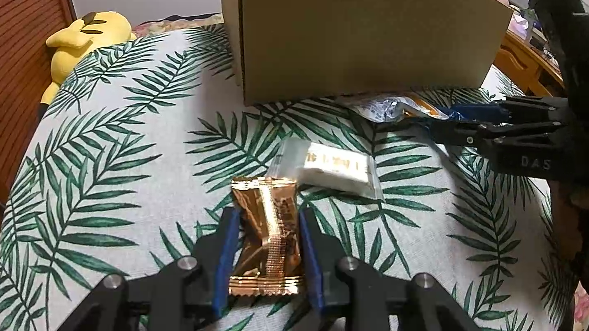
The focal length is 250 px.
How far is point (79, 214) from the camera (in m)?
0.12
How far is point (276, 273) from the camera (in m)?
0.10
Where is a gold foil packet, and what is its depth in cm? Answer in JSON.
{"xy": [270, 267], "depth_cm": 10.2}
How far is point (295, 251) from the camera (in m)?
0.11
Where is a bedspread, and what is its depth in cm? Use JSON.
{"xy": [137, 148], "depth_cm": 16.2}
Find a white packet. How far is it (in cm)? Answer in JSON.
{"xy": [311, 163], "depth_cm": 14.0}
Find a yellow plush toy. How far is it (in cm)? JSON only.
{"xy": [98, 29], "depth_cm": 68.2}
